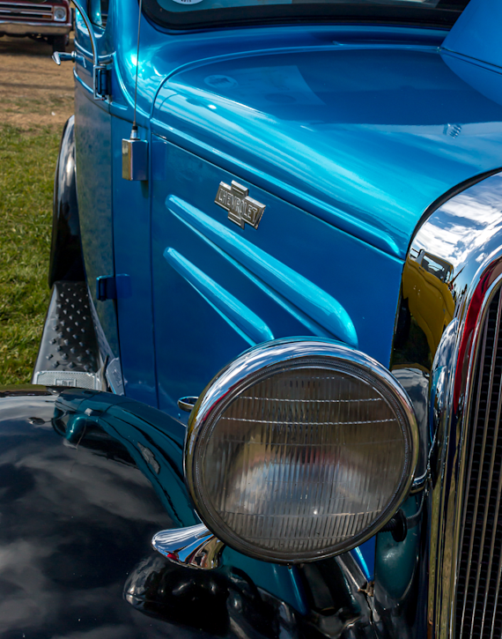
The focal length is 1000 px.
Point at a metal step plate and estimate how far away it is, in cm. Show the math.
Pixel: (69, 341)
Opposite edges: (69, 282), (69, 385)
Size in pixels = 385 - 282 = 103 px
Real size ≈ 26.2 cm
Distance = focal length · real size / size in pixels = 1000 · 26.2 / 103 = 254.4 cm
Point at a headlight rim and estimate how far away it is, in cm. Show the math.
Pixel: (268, 367)
Opposite edges: (185, 450), (407, 396)
Size in pixels = √((407 - 185)² + (450 - 396)²) = 228 px
Real size ≈ 26.9 cm
Distance = focal length · real size / size in pixels = 1000 · 26.9 / 228 = 118.0 cm
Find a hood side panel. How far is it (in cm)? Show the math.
Pixel: (253, 278)
Opposite edges: (152, 259), (395, 304)
Size in pixels = √((395 - 152)² + (304 - 259)²) = 247 px
Real size ≈ 40.5 cm
Distance = focal length · real size / size in pixels = 1000 · 40.5 / 247 = 164.0 cm
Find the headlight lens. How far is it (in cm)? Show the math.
Pixel: (300, 451)
Opposite edges: (198, 506), (404, 395)
Size in pixels = √((404 - 198)² + (506 - 395)²) = 234 px
Real size ≈ 27.7 cm
Distance = focal length · real size / size in pixels = 1000 · 27.7 / 234 = 118.4 cm
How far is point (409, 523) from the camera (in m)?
1.28
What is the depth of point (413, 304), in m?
1.25
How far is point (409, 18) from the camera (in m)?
1.97
